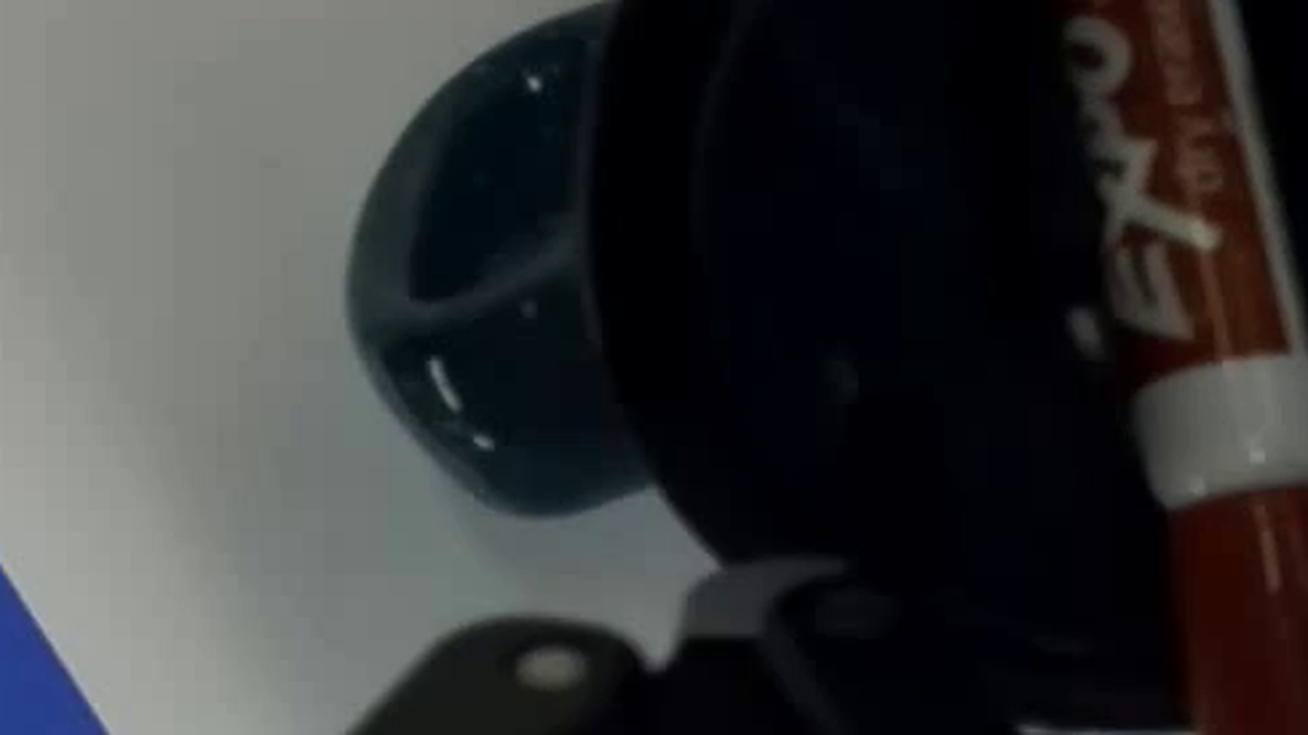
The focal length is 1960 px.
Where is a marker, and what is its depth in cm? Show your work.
Location: (1178, 113)
Opposite edges: (1107, 317), (1293, 275)
Size in the image = √((1293 − 1107)² + (317 − 275)²) = 191 px
Physical size ≈ 1.6 cm
Distance from the camera = focal length × physical size ÷ size in the image = 1960 × 1.6 ÷ 191 = 16.4 cm
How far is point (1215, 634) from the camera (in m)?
0.164
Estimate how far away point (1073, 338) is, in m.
0.192
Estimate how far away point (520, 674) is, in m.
0.116
